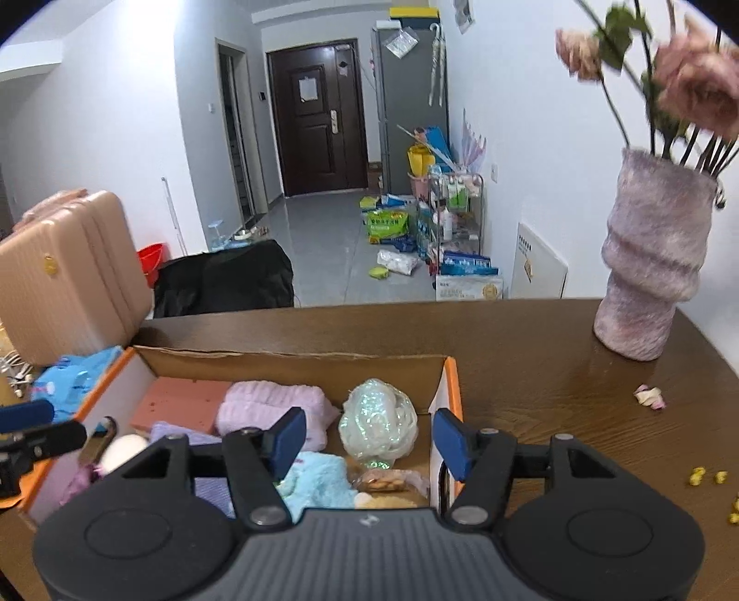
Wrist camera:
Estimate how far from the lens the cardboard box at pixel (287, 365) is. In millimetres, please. 287 millimetres
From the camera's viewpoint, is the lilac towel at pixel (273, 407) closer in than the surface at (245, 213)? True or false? true
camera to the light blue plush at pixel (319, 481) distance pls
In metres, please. 0.214 metres
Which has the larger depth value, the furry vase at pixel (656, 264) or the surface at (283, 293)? the surface at (283, 293)
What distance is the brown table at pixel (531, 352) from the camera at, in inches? 14.2 inches
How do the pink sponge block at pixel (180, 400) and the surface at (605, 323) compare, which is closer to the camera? the pink sponge block at pixel (180, 400)
